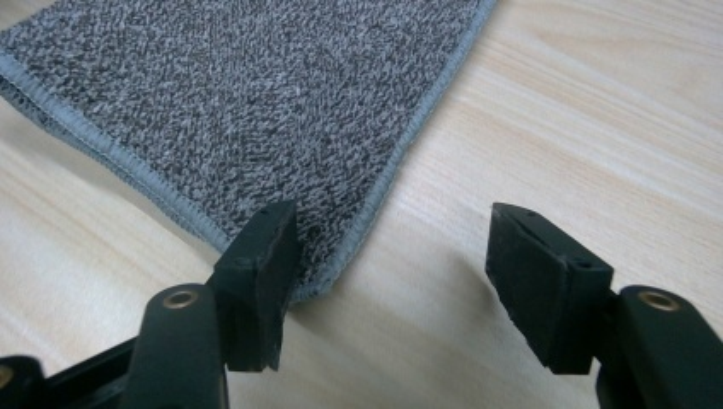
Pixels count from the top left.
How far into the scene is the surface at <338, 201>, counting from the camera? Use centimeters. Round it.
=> 10 cm
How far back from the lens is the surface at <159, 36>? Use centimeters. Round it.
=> 14 cm
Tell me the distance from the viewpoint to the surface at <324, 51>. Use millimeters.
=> 138 mm
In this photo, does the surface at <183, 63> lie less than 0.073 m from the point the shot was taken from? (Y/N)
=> N
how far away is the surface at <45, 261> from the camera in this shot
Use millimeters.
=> 113 mm
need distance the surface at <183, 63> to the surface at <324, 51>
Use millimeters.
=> 51 mm
